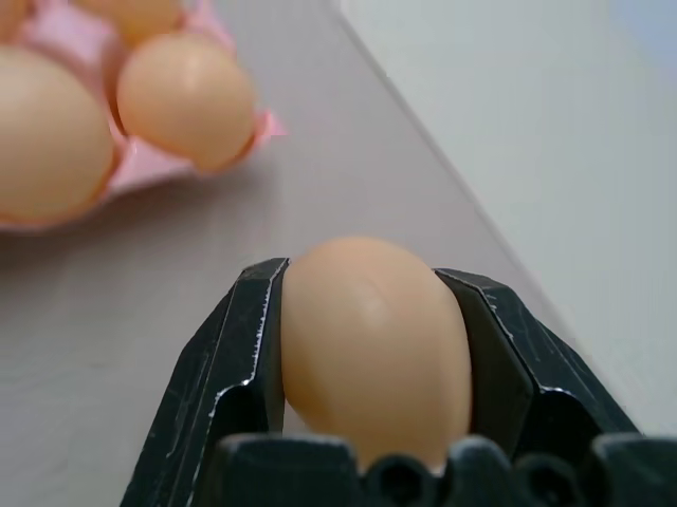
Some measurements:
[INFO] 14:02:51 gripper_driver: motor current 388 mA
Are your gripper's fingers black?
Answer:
Yes, my gripper's fingers are black.
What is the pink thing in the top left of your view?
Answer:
An egg carton
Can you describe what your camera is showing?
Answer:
A black gripper is holding a light brown egg above a grey surface, with more eggs in a pink carton at the upper left.
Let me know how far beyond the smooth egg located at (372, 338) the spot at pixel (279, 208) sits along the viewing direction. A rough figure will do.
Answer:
Roughly 9cm.
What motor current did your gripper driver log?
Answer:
The gripper driver logged a motor current of 388 mA.
